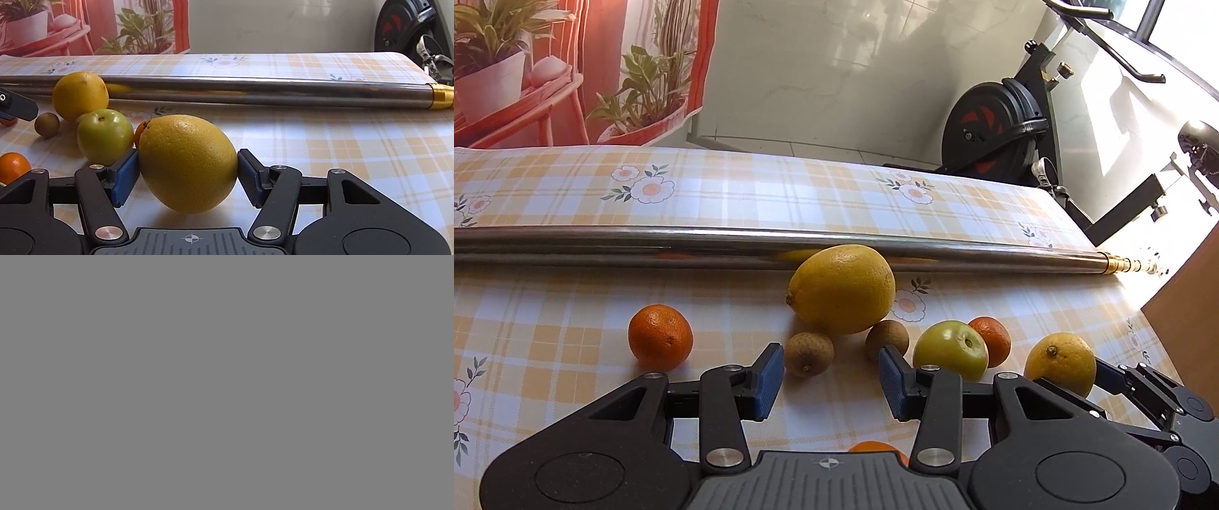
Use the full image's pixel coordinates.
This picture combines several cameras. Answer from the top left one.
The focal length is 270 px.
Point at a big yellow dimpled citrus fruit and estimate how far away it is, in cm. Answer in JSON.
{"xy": [188, 162], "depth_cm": 11.4}
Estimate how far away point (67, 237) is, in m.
0.051
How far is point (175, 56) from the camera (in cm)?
43.4
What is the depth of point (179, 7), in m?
1.161
